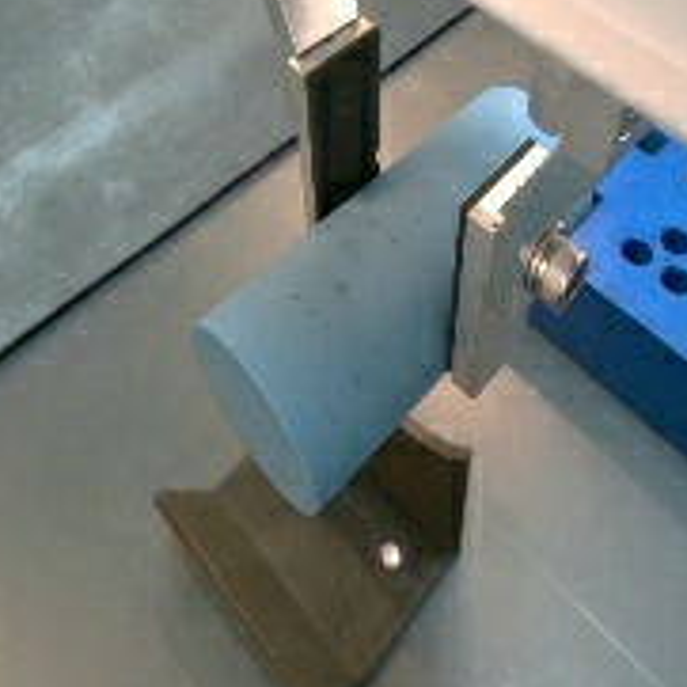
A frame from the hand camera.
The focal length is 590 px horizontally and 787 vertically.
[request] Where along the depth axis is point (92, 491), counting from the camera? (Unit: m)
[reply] Around 0.351 metres.
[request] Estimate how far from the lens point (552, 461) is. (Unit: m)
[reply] I'd estimate 0.335 metres.
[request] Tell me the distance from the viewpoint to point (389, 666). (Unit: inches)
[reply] 11.2 inches or so.
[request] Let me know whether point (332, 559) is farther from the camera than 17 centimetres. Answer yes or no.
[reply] Yes
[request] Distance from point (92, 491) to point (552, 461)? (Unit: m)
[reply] It comes to 0.269 metres.
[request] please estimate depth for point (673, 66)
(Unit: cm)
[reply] Roughly 6.6 centimetres.
